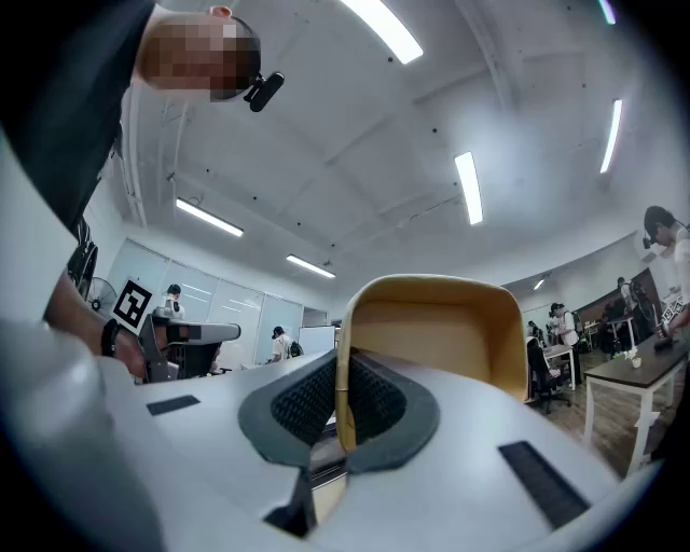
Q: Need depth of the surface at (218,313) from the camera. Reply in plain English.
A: Close to 9.8 ft.
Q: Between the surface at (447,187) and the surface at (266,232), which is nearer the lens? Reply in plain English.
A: The surface at (447,187) sits closer.
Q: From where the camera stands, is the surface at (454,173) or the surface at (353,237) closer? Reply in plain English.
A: The surface at (454,173).
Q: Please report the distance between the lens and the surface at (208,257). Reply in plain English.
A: I'd say 10.1 ft.
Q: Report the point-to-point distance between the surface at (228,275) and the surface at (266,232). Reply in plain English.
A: My estimate is 4.5 ft.
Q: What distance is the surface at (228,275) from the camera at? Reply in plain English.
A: Maybe 10.9 ft.
